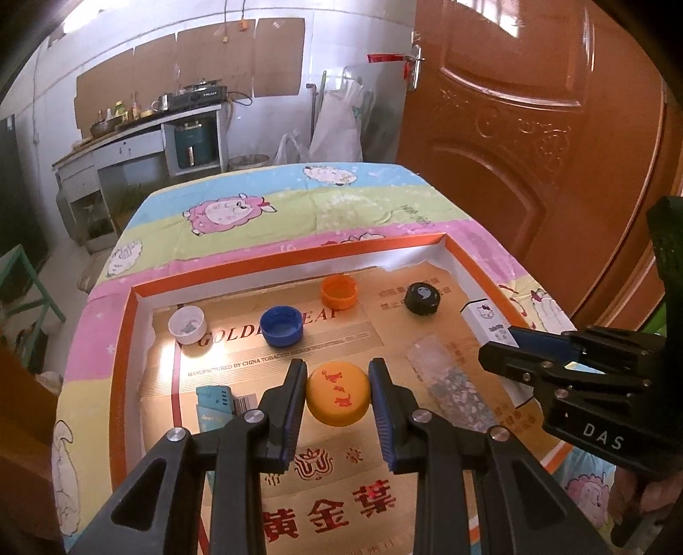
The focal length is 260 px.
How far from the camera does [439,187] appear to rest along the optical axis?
74.4cm

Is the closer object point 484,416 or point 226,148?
point 484,416

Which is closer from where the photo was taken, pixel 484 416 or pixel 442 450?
pixel 442 450

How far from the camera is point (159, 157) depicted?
3.971ft

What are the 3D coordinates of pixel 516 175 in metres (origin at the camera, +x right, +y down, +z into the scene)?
(0.418, -0.290, 0.465)

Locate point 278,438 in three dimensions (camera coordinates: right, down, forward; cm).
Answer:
(-1.8, 4.2, 6.8)

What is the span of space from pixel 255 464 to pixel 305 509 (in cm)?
8.4

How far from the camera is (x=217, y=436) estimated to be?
68mm

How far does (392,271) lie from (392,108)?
1.415m

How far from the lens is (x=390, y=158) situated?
1303 millimetres

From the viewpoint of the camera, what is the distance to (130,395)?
125 mm

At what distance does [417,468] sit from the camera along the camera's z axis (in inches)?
2.44

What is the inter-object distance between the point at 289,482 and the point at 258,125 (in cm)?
195.5

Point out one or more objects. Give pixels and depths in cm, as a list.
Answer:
- Hello Kitty box [487,320]: 15.4 cm
- shallow orange-rimmed tray [298,256]: 21.0 cm
- blue cap [281,326]: 18.2 cm
- black cap [422,299]: 20.5 cm
- brown door [533,127]: 36.5 cm
- teal packet [213,401]: 13.1 cm

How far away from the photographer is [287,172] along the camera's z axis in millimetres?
425

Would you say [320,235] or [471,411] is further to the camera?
[320,235]

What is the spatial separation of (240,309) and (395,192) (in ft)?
1.050

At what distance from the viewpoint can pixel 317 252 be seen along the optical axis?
0.214 metres
